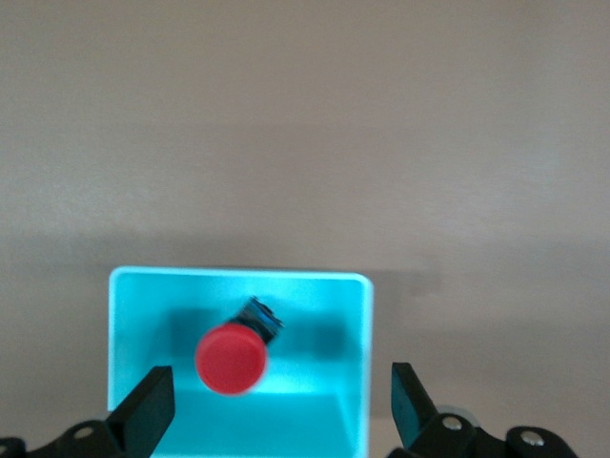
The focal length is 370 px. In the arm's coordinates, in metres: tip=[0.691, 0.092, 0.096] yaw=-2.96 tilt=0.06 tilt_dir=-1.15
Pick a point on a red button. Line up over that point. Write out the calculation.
Red button: at (232, 352)
Spot straight below the gripper: (296, 315)
Gap right in the picture ≈ -0.028 m
Gap up in the picture ≈ 0.000 m
Picture right, in the arm's axes = (cos(yaw), sin(yaw)) = (cos(-2.96), sin(-2.96)) = (-0.984, -0.181)
Picture up, in the arm's axes = (-sin(yaw), cos(yaw)) = (0.181, -0.984)
Move = gap right · picture right + gap up · picture up = -0.028 · (-0.984, -0.181) + 0.000 · (0.181, -0.984) = (0.028, 0.005) m
New position = tip + move = (0.691, 0.092) + (0.028, 0.005) = (0.719, 0.097) m
Length of the move = √(0.028² + 0.005²) = 0.028 m
Lined up already (within 0.02 m)? 0.028 ≥ 0.02, so no
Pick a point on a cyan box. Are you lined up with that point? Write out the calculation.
Cyan box: at (306, 409)
Spot straight below the gripper: (296, 315)
Gap right in the picture ≈ 0.007 m
Gap up in the picture ≈ -0.061 m
Picture right, in the arm's axes = (cos(yaw), sin(yaw)) = (cos(-2.96), sin(-2.96)) = (-0.984, -0.181)
Picture up, in the arm's axes = (-sin(yaw), cos(yaw)) = (0.181, -0.984)
Move = gap right · picture right + gap up · picture up = 0.007 · (-0.984, -0.181) + (-0.061) · (0.181, -0.984) = (-0.018, 0.059) m
New position = tip + move = (0.691, 0.092) + (-0.018, 0.059) = (0.673, 0.151) m
Length of the move = √((-0.018)² + 0.059²) = 0.062 m
Lined up (within 0.02 m)? 0.062 ≥ 0.02, so no
